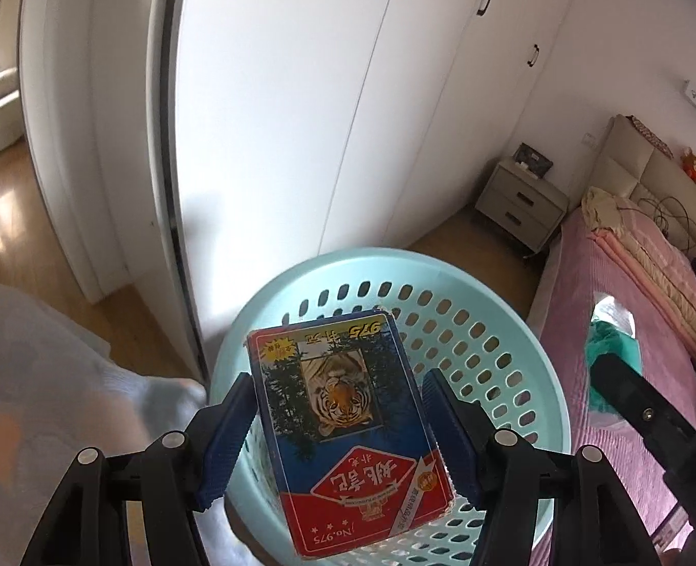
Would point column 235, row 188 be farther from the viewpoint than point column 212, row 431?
Yes

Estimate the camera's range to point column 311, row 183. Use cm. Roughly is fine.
56 cm

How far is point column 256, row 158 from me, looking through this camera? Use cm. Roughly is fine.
40 cm

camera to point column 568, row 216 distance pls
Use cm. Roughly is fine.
141 cm

